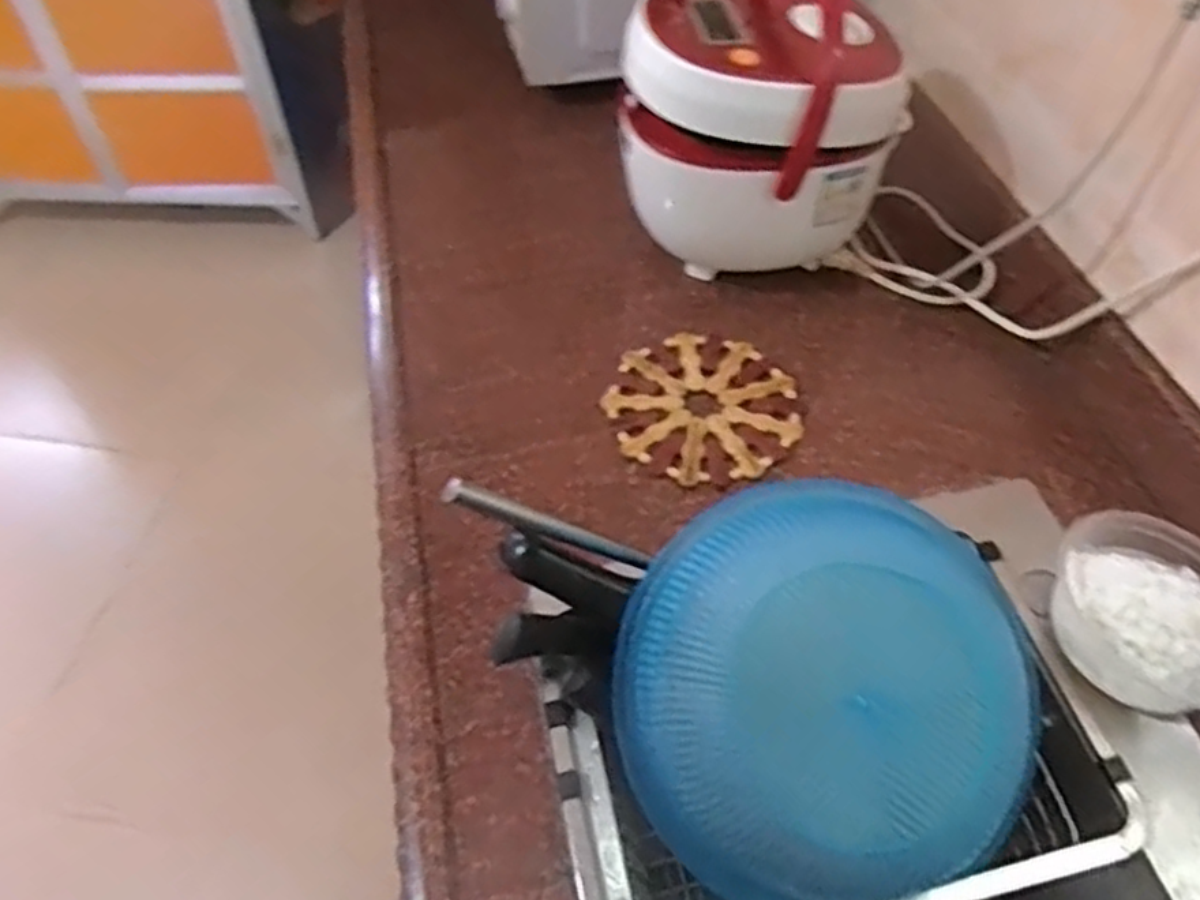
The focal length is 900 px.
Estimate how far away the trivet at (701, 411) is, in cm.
75.4
